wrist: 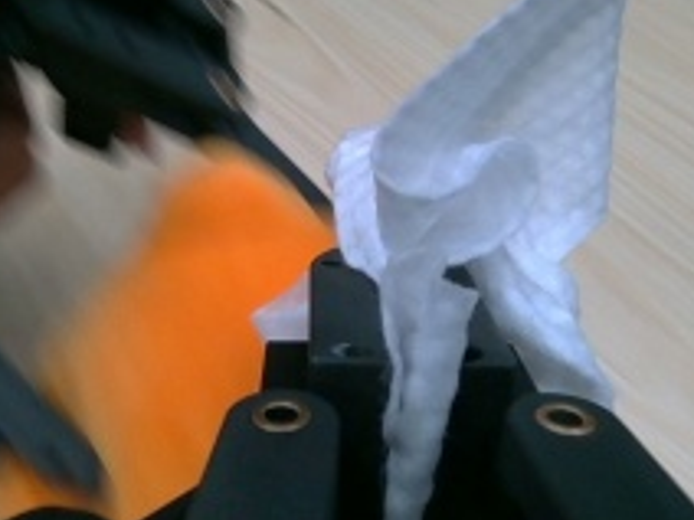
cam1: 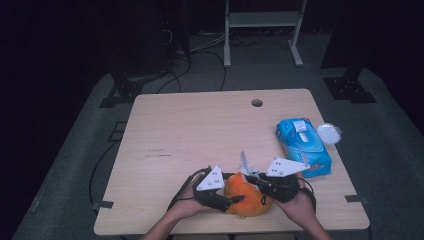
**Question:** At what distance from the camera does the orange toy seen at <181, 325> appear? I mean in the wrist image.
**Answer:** roughly 11.7 centimetres

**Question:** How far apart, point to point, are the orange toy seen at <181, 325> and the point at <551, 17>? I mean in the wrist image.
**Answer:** roughly 7.2 centimetres

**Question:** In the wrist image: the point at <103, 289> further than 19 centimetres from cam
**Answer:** yep

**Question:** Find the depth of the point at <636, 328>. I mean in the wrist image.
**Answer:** roughly 25.8 centimetres

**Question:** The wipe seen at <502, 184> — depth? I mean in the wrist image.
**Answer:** roughly 9.7 centimetres

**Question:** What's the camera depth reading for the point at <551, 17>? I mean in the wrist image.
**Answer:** roughly 9.4 centimetres

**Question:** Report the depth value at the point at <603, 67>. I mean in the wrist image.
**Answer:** roughly 9.7 centimetres

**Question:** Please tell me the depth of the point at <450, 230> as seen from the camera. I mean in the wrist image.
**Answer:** roughly 9.5 centimetres

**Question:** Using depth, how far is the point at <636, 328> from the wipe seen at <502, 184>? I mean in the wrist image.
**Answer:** roughly 18.4 centimetres

